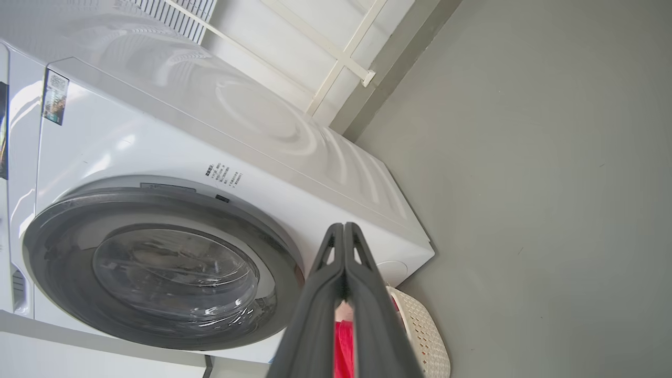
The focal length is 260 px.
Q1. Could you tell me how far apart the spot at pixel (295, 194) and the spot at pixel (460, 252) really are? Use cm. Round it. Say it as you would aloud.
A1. Thirty-five centimetres

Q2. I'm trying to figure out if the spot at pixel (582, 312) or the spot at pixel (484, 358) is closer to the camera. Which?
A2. The spot at pixel (582, 312)

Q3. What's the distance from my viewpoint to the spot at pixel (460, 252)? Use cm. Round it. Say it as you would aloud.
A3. Fifty-two centimetres

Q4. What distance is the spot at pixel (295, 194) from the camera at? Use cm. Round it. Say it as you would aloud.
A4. Forty-two centimetres

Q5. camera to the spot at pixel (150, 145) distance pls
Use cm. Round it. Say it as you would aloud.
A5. Thirty-five centimetres

